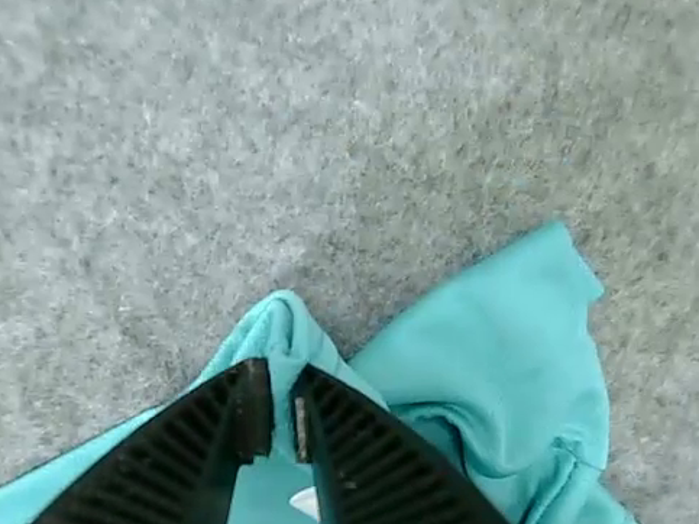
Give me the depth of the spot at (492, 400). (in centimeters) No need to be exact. 17 cm
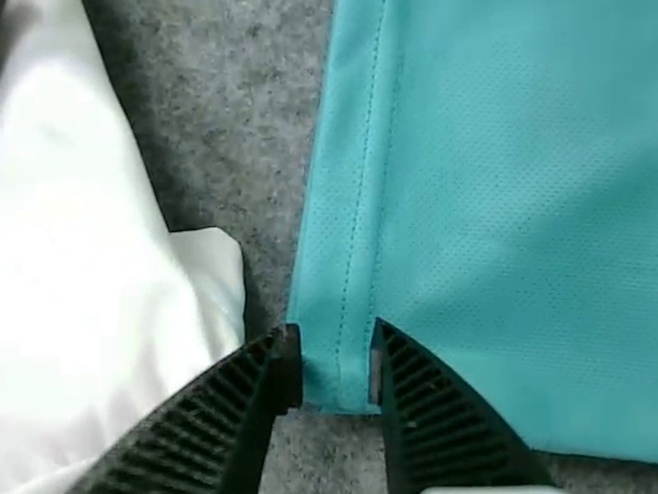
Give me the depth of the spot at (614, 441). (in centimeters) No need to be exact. 13 cm
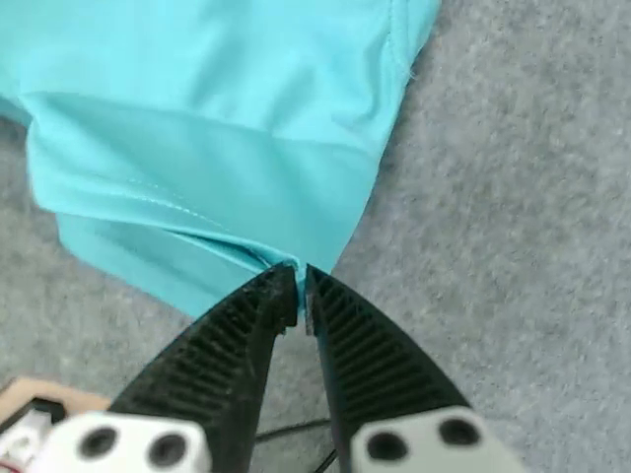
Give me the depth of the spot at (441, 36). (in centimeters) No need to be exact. 24 cm
